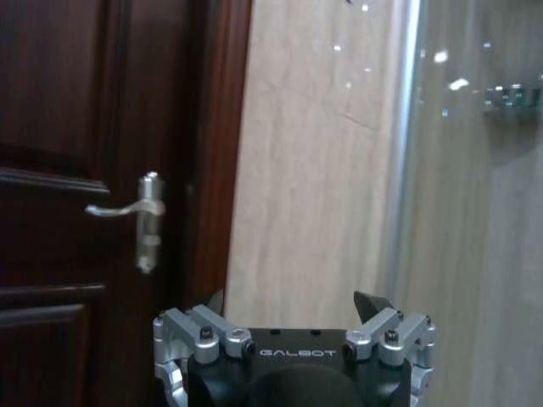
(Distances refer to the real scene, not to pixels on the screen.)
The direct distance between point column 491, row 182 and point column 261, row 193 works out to 1183 mm.
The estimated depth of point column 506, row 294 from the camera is 1149 mm.
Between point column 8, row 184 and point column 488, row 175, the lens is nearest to point column 8, row 184.
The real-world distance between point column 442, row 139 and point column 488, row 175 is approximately 420 mm.
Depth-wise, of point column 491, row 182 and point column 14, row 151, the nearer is point column 14, row 151.
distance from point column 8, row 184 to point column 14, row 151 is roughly 39 mm
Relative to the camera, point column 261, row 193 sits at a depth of 547 mm.
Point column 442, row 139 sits 950 mm from the camera.
